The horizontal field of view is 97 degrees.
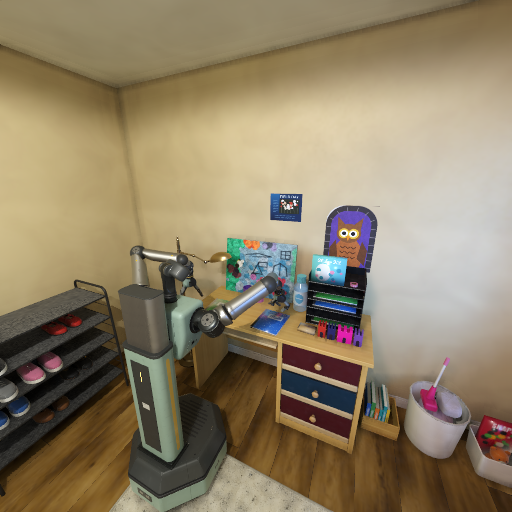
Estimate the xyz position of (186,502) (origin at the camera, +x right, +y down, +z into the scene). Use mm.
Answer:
(-369, 1310, 1199)

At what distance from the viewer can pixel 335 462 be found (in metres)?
1.406

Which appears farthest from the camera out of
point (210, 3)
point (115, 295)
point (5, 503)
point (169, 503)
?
point (115, 295)

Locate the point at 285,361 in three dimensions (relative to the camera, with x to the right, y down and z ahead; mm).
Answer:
(189, 676, 1447)

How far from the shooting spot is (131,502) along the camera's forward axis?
123.0 centimetres

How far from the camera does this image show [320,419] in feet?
4.819

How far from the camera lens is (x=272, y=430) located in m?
1.588

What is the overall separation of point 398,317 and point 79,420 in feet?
7.946

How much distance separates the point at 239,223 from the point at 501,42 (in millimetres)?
1667

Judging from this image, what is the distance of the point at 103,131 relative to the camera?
1.911 metres

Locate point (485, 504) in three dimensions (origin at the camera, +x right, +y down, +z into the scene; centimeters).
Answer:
(124.0, 134.3, 122.0)

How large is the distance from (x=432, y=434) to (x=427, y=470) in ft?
0.706

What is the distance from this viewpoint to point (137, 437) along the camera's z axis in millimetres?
1324

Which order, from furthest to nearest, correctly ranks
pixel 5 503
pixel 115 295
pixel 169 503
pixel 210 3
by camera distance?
pixel 115 295 > pixel 5 503 > pixel 169 503 > pixel 210 3

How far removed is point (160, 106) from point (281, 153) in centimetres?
111.8

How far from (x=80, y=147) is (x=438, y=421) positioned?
10.123 ft

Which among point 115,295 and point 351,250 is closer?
point 351,250

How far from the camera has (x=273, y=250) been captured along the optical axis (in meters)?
1.778

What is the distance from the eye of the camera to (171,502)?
1.149m

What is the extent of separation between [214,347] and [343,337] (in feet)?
3.927

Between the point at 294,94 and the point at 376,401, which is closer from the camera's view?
the point at 294,94

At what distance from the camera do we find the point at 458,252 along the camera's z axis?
132.6 cm

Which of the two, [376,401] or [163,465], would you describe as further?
[376,401]
